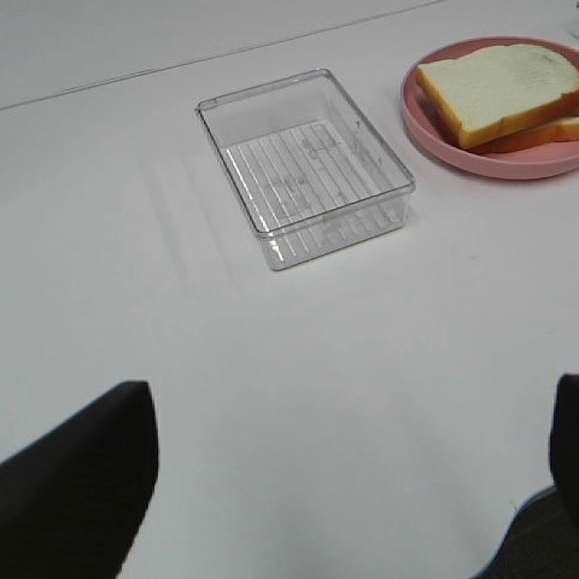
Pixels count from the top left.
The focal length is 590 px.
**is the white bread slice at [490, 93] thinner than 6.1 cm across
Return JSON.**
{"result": false}

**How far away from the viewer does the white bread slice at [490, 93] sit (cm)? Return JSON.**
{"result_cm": 54.1}

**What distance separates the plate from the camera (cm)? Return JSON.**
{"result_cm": 54.8}

